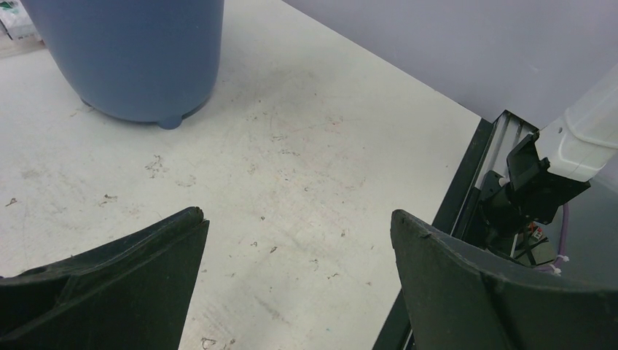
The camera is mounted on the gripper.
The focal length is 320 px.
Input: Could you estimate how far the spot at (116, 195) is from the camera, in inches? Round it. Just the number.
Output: 15
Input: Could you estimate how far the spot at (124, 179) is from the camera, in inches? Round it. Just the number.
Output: 16
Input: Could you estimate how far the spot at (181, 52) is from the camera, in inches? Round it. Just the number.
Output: 14
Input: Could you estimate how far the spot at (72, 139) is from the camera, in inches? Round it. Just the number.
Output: 16
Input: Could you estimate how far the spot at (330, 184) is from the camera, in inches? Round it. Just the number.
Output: 18
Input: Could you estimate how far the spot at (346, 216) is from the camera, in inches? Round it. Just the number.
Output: 17
